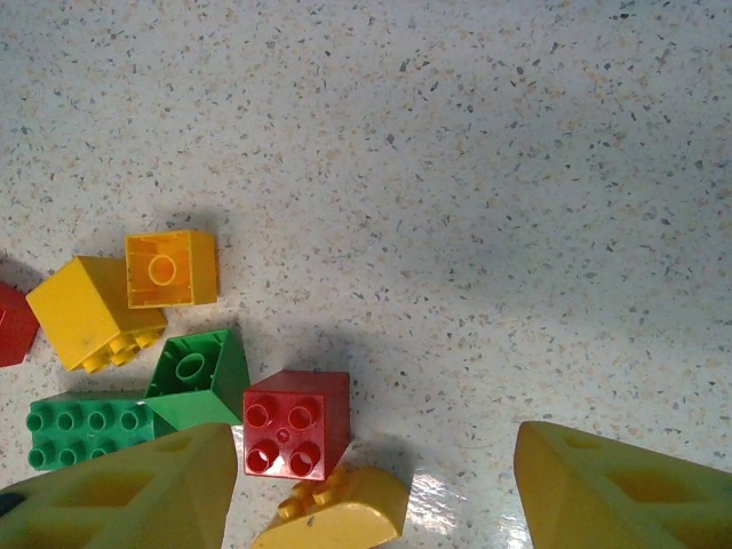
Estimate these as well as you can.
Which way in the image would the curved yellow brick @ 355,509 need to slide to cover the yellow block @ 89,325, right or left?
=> Left
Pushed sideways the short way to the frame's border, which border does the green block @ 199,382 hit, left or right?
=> Left
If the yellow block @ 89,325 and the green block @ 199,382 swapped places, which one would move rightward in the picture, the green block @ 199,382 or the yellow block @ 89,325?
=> The yellow block
